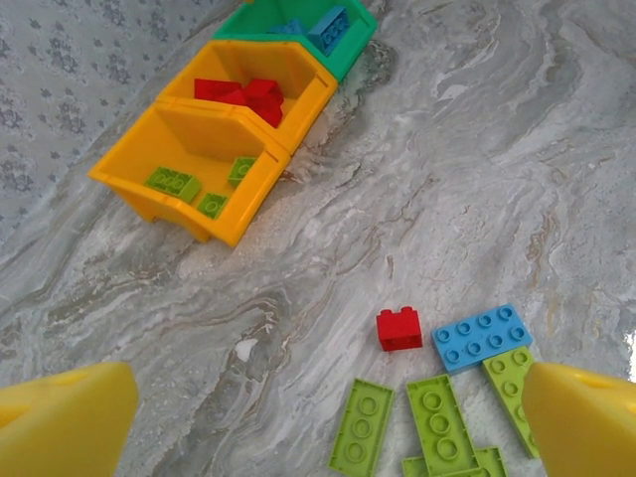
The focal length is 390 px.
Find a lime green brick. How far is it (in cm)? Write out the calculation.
Pixel: (363, 424)
Edges: (341, 423), (383, 436)
Apparent size = √((383 − 341)² + (436 − 423)²) = 44 px
True size ≈ 3.1 cm
Depth = focal length × true size / apparent size = 390 × 3.1 / 44 = 27.5 cm
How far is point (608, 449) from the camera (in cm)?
6.6
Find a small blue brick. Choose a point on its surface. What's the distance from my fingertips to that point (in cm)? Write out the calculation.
Where the fingertips would meet: at (328, 385), depth ≈ 9.3 cm
Small blue brick: at (467, 342), depth ≈ 28.2 cm
Ahead = object depth − fingertip depth = 28.2 − 9.3 = 18.9 cm
Right of the fingertips ≈ 10.4 cm
Down from the fingertips ≈ 4.0 cm
Straight-line distance = √(ahead² + right² + down²) = √(18.9² + 10.4² + 4.0²) = 21.9 cm
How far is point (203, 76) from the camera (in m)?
0.499
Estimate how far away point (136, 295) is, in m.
0.410
